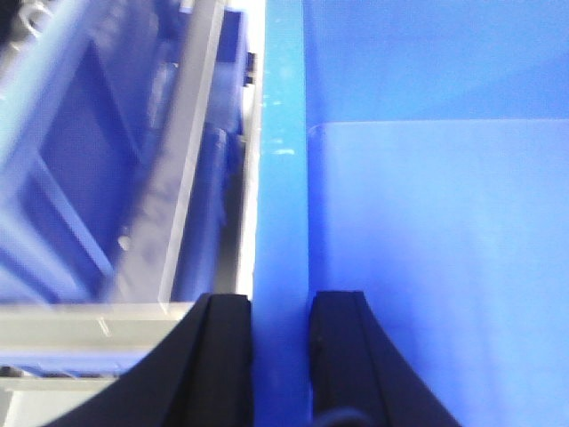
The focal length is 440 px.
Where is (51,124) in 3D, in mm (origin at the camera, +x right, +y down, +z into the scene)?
(-121, -38, 241)

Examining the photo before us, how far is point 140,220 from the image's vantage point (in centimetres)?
36.3

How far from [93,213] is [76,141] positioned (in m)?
0.055

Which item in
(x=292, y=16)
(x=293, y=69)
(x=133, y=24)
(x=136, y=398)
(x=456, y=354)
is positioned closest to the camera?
(x=136, y=398)

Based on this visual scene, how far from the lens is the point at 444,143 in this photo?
318 millimetres

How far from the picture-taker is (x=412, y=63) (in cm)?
28.3

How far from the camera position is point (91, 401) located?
68 mm

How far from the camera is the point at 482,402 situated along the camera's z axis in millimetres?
248

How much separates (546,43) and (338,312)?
25.9cm

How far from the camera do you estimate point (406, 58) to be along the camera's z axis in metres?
0.279

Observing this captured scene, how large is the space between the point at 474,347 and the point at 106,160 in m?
0.283

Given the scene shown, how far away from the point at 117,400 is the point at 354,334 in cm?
4.6

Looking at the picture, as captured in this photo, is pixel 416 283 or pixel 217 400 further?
pixel 416 283

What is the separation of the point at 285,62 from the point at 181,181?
0.806ft

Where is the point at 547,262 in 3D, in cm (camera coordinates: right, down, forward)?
(17.5, 4.4, 28.5)

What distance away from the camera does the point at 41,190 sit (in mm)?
243

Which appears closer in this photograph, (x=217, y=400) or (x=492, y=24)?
(x=217, y=400)

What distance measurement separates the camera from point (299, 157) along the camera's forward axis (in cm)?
12.3

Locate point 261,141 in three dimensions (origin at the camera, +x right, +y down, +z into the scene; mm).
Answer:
(-4, -18, 149)

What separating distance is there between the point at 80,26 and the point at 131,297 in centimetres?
18.7

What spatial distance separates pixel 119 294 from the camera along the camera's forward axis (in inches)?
12.94

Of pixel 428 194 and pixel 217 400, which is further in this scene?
pixel 428 194

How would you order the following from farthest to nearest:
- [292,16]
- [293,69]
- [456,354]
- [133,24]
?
[133,24], [456,354], [292,16], [293,69]
